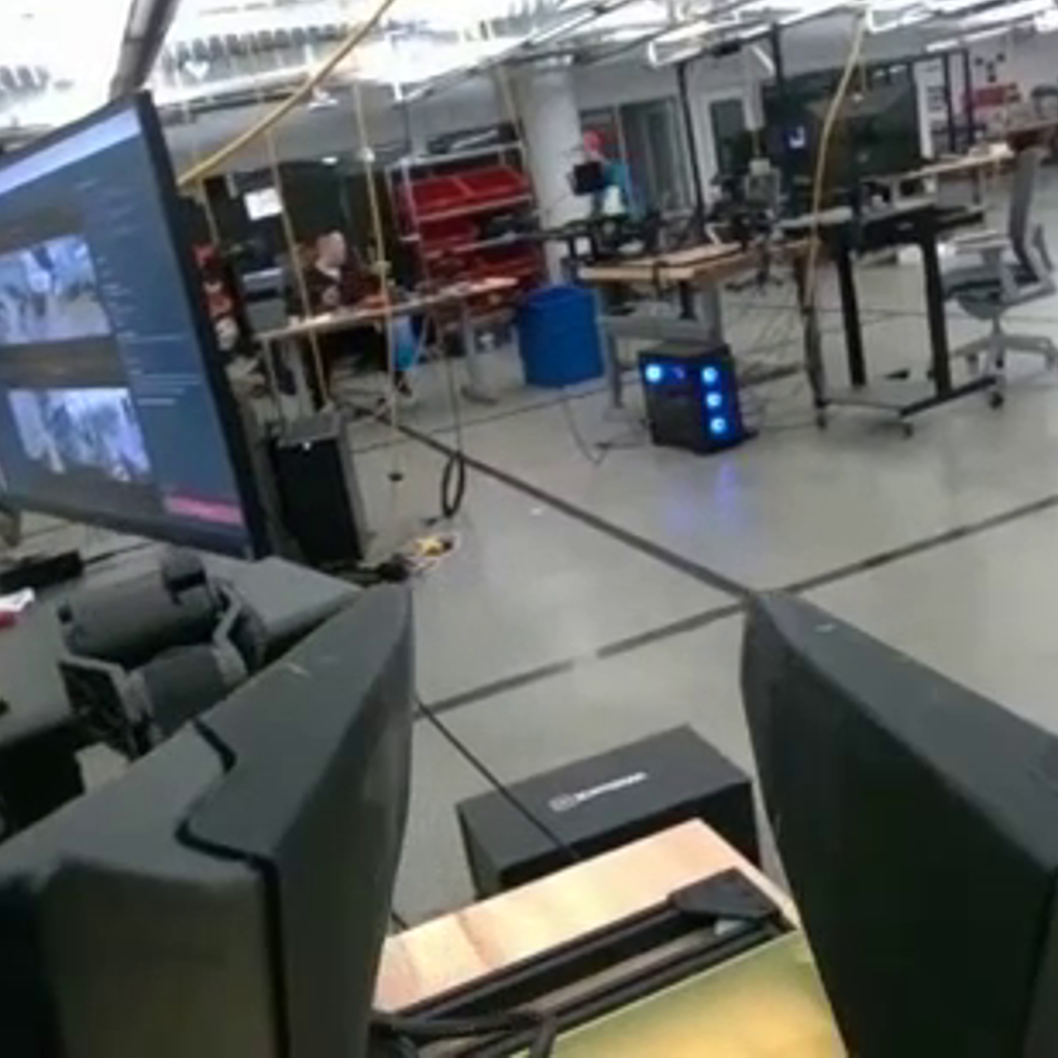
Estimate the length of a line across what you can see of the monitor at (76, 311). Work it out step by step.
Physical size ~ 41.0 cm
Edge pixels: (30, 145), (137, 529)
Size in pixels = sqrt((137 - 30)**2 + (529 - 145)**2) = 399 px
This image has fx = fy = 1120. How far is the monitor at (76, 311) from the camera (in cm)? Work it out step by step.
Depth = focal length * physical size / size in pixels = 1120 * 41.0 / 399 = 115.1 cm
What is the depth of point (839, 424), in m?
5.28
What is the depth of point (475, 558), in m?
4.43
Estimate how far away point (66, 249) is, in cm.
112.2
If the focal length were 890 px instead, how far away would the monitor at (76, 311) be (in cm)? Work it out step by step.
Depth = focal length * physical size / size in pixels = 890 * 41.0 / 399 = 91.5 cm
